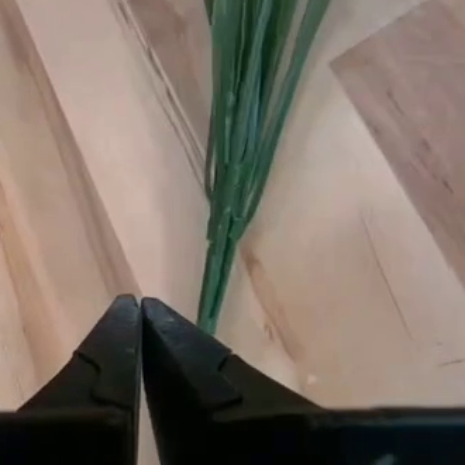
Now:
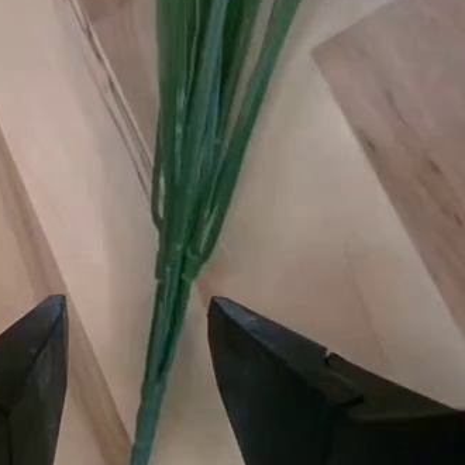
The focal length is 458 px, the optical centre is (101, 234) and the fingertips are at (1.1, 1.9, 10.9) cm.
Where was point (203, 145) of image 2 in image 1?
[247, 133]
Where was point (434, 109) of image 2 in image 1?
[424, 102]
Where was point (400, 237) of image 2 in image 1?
[403, 201]
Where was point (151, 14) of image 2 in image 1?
[205, 34]
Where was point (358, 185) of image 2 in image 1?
[368, 161]
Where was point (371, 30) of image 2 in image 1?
[373, 46]
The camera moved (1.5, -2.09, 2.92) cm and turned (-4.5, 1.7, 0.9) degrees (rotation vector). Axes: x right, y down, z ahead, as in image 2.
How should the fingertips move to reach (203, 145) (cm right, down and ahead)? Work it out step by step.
Match in image 1: (247, 133)
Lens distortion: small
Corrected for the turn = (247, 133) rotated by (4.5, -1.7, -0.9) degrees = (233, 93)
Disparity in y = 93 - 145 = -52 px
Pixels from centre = 93 - 234 = -141 px
Depth = (focal length * move down - pixels from centre * move ahead) / disparity = (458 * (-2.09) - (-141) * 2.92) / (-52) = (-957.22 - (-411.72)) / (-52) = -545.5 / (-52) = 10.5 cm
Right of the camera = (x - centre x) * depth / focal length = (203 - 101) * 10.5 / 458 = 2.3 cm
Down from the camera = (y - centre y) * depth / focal length = (145 - 234) * 10.5 / 458 = -2.0 cm
Offset = (right, down, depth) - fingertips = (2.3, -2.0, 10.5) - (1.1, 1.9, 10.9) = (1.2, -3.9, -0.4) cm
Would the fingertips close on that exact spot? no
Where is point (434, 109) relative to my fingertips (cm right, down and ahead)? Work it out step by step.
Match in image 1: (424, 102)
Lens distortion: small
Corrected for the turn = (424, 102) rotated by (4.5, -1.7, -0.9) degrees = (410, 60)
Disparity in y = 60 - 109 = -49 px
Pixels from centre = 60 - 234 = -174 px
Depth = (focal length * move down - pixels from centre * move ahead) / disparity = (458 * (-2.09) - (-174) * 2.92) / (-49) = (-957.22 - (-508.08)) / (-49) = -449.14 / (-49) = 9.2 cm
Right of the camera = (x - centre x) * depth / focal length = (434 - 101) * 9.2 / 458 = 6.7 cm
Down from the camera = (y - centre y) * depth / focal length = (109 - 234) * 9.2 / 458 = -2.5 cm
Offset = (right, down, depth) - fingertips = (6.7, -2.5, 9.2) - (1.1, 1.9, 10.9) = (5.6, -4.4, -1.7) cm
Would the fingertips close on that exact spot? no
